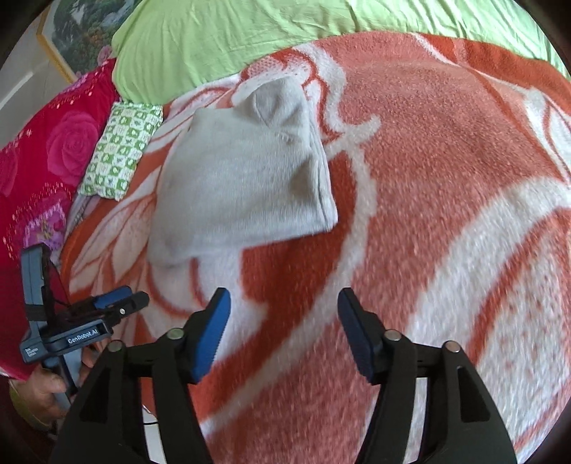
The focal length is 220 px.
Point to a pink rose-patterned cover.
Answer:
(46, 150)

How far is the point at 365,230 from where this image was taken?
0.566 ft

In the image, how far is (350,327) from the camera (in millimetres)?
91

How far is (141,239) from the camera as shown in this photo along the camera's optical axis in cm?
29.4

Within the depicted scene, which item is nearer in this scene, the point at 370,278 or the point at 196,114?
the point at 370,278

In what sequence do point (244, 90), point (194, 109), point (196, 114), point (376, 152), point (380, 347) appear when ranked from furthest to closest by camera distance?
point (194, 109) > point (244, 90) > point (196, 114) > point (376, 152) > point (380, 347)

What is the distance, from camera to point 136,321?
0.620 ft

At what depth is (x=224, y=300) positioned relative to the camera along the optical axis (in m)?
0.107

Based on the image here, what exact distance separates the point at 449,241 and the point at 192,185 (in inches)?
9.98

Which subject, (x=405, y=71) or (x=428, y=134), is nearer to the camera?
(x=428, y=134)

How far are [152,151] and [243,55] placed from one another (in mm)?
360

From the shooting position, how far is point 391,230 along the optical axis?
0.161 meters

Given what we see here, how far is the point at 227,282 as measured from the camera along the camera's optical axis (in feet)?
0.711

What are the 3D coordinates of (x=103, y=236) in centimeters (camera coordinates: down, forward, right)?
(-0.4, 39.9, -43.2)

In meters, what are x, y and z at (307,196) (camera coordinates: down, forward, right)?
(-0.032, 0.172, 0.019)

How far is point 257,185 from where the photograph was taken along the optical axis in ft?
0.666

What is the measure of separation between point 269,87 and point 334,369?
1.176ft

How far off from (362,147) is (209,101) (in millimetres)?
444
